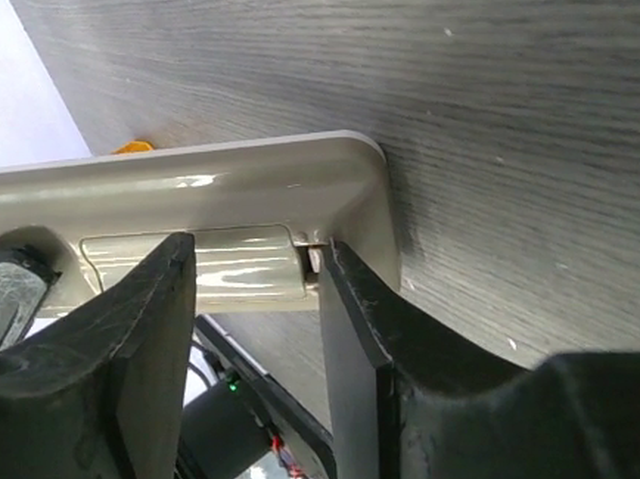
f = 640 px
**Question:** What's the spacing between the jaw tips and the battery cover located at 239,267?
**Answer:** 10 mm

